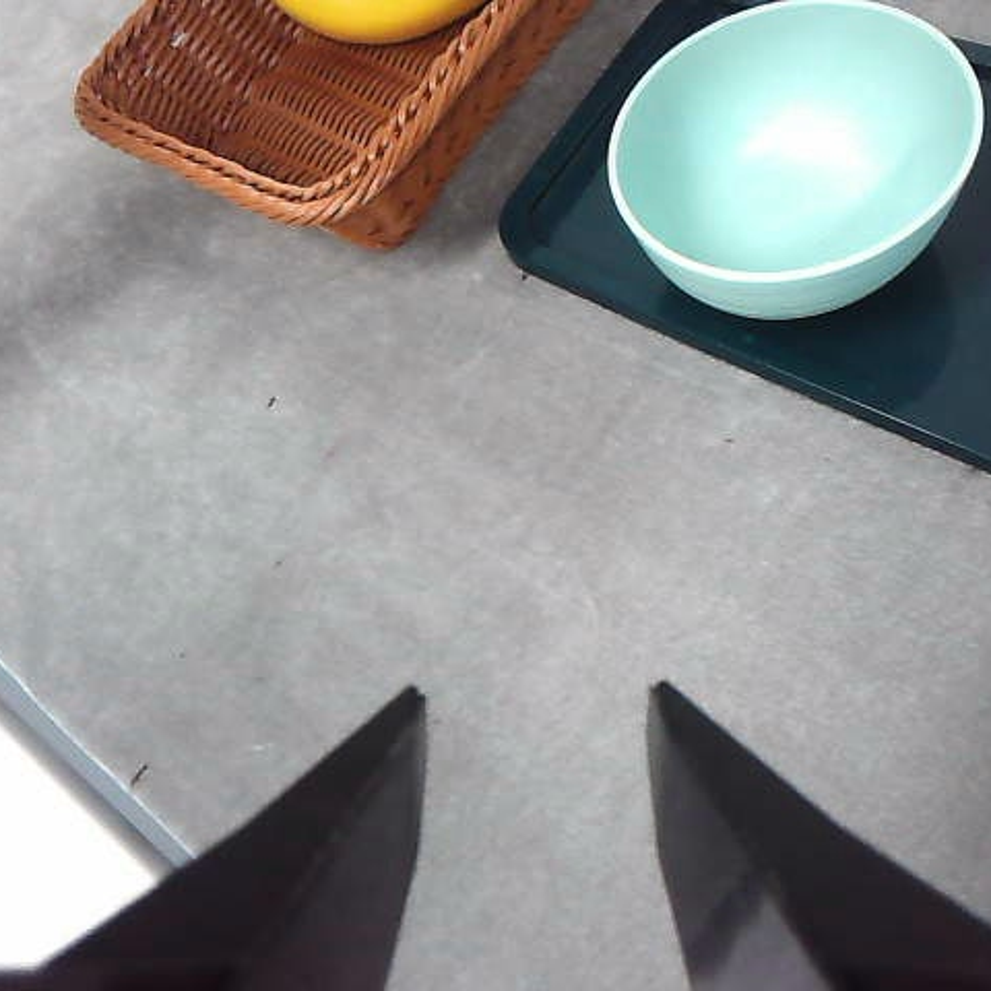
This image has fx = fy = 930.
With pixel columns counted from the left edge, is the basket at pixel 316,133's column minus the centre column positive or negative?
negative
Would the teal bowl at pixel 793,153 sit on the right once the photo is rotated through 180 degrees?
no
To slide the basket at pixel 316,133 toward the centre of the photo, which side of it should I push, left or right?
left
